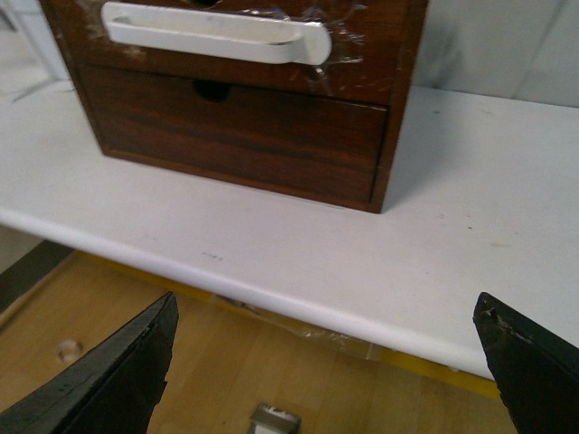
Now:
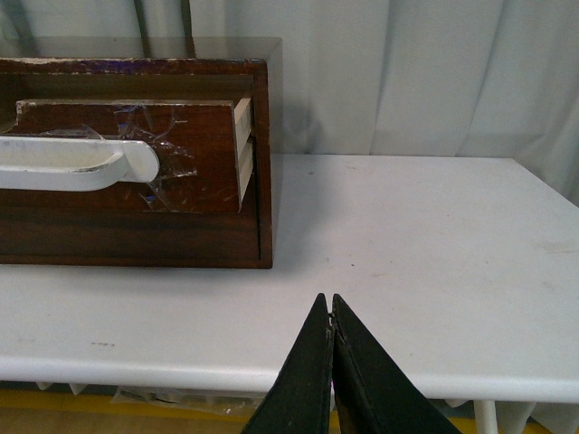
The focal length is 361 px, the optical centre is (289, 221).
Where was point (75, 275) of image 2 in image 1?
[192, 184]
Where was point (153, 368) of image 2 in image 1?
[254, 289]
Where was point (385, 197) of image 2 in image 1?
[523, 154]
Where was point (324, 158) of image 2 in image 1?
[455, 96]
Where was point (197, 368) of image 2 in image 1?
[295, 299]
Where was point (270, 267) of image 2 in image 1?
[378, 212]
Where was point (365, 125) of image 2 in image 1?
[519, 61]
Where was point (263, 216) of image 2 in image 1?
[385, 159]
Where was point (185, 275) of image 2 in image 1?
[291, 204]
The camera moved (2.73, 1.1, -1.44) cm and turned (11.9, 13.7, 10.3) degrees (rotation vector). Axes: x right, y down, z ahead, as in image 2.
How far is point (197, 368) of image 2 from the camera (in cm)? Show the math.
In image 1: (295, 299)
Lens distortion: small
With the camera's turn undone = (295, 299) rotated by (-11.9, -13.7, -10.3) degrees = (227, 391)
Disparity in x = 227 - 197 = 30 px
Pixels from centre = 227 - 289 = -62 px
Depth = (focal length * move right - pixels from centre * move ahead) / disparity = (361 * 2.73 - (-62) * (-1.44)) / 30 = (985.53 - 89.28) / 30 = 896.25 / 30 = 29.9 cm
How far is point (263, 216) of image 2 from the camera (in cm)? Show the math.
In image 1: (385, 159)
Lens distortion: small
With the camera's turn undone = (385, 159) rotated by (-11.9, -13.7, -10.3) degrees = (290, 227)
Disparity in x = 290 - 263 = 27 px
Pixels from centre = 290 - 289 = 1 px
Depth = (focal length * move right - pixels from centre * move ahead) / disparity = (361 * 2.73 - 1 * (-1.44)) / 27 = (985.53 - (-1.44)) / 27 = 986.97 / 27 = 36.6 cm
